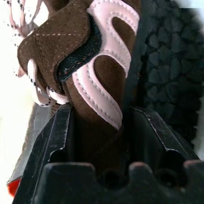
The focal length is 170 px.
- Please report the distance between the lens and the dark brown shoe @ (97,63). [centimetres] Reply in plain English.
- The distance between the lens and the dark brown shoe @ (97,63) is 8.0 centimetres.
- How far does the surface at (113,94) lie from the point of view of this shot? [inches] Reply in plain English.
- The surface at (113,94) sits 3.3 inches from the camera.
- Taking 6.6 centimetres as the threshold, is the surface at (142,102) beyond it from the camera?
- yes
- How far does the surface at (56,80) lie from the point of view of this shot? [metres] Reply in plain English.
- Along the camera's viewing axis, the surface at (56,80) is 0.083 metres out.
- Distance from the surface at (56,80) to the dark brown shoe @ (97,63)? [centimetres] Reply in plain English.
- Between the dark brown shoe @ (97,63) and the surface at (56,80), the distance is 2.3 centimetres.
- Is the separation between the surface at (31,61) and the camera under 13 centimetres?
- yes
